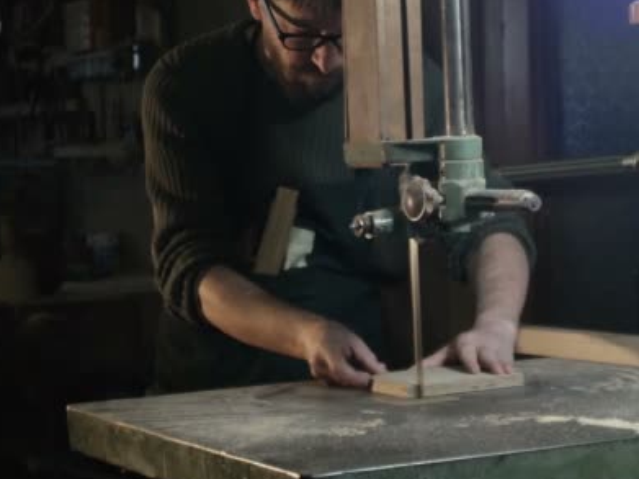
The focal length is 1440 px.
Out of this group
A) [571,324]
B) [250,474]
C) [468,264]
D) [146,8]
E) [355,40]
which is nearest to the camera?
[250,474]

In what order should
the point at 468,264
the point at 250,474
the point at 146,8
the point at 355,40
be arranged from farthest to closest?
the point at 146,8, the point at 468,264, the point at 355,40, the point at 250,474

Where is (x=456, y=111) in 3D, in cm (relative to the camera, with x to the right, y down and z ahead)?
(16, -15, 172)

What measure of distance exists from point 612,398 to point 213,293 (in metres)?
0.68

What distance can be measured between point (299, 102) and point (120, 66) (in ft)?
8.00

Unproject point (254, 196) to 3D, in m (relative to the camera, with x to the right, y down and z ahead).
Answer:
(-0.11, -0.07, 2.37)

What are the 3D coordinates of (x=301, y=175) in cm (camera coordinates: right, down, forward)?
(-3, -10, 234)

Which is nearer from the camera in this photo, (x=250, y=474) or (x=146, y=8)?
(x=250, y=474)

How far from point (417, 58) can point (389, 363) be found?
1.24 metres

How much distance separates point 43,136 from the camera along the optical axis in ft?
18.3

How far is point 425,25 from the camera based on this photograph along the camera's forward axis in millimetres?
3261

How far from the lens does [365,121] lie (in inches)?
70.0

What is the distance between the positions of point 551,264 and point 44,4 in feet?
9.58

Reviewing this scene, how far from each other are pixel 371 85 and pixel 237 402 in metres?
0.43

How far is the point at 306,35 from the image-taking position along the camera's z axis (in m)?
2.15

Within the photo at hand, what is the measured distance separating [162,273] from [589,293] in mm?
1084

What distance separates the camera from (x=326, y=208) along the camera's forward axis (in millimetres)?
2342

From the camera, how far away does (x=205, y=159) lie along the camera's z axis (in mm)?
2297

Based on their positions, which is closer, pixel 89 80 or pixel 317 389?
pixel 317 389

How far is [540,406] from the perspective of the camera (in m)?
1.67

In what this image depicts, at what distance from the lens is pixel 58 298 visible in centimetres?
368

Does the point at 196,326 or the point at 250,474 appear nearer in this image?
the point at 250,474

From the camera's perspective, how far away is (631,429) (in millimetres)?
1489
